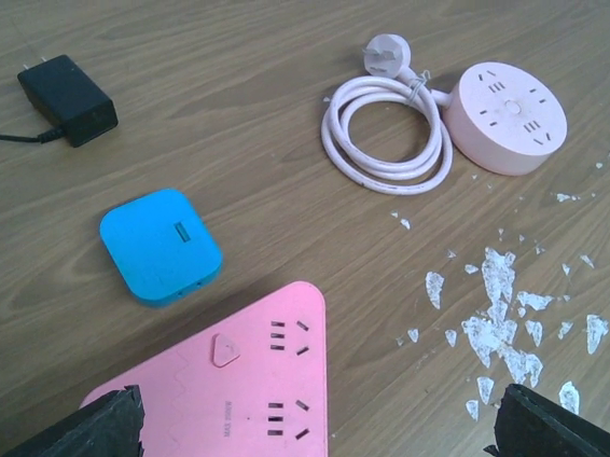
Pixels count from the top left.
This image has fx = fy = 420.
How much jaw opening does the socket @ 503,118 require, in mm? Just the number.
97

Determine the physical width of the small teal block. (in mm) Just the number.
55

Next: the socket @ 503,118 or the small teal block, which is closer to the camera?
small teal block

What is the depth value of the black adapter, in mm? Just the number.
265

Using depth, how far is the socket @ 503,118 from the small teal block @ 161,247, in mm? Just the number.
283

